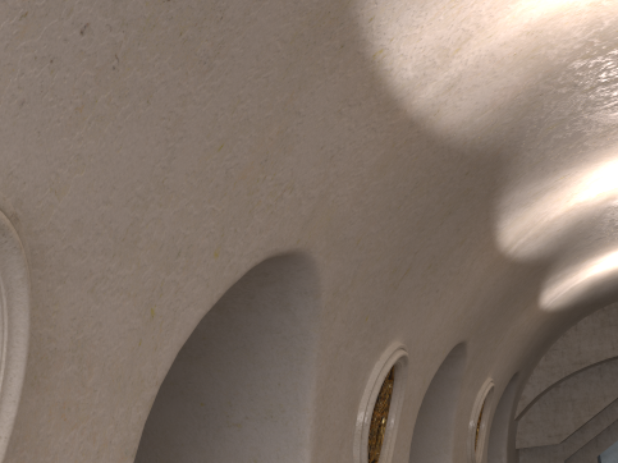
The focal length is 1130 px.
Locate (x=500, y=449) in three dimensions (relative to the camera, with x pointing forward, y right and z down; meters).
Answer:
(18.42, 3.16, 3.59)

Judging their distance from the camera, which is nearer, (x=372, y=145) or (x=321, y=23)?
(x=321, y=23)

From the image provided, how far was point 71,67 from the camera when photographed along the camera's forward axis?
331 cm

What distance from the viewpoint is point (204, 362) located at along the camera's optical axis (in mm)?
6933

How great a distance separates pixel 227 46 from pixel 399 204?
2.96m

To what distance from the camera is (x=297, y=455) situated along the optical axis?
7042mm

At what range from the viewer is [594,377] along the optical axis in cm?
1963

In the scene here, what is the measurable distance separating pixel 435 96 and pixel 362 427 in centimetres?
308

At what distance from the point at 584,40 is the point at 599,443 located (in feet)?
52.4

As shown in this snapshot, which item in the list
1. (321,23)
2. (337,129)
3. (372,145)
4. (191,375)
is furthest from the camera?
(191,375)

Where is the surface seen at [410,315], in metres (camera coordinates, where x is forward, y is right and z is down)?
(8.69, 0.78, 0.65)

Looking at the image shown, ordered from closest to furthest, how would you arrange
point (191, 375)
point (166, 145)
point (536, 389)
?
point (166, 145)
point (191, 375)
point (536, 389)

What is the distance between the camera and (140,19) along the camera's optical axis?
136 inches

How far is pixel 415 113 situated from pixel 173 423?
2.66 metres

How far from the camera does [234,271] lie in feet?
16.7

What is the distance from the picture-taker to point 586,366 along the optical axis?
18826 mm

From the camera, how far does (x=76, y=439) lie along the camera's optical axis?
4067 mm

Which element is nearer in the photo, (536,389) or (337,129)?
(337,129)

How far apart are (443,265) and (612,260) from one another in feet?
20.5

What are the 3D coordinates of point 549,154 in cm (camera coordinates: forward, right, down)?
(819, 175, -56)

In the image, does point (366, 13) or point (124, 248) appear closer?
point (124, 248)

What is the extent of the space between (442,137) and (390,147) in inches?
22.9

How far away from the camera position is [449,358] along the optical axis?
12.1 m
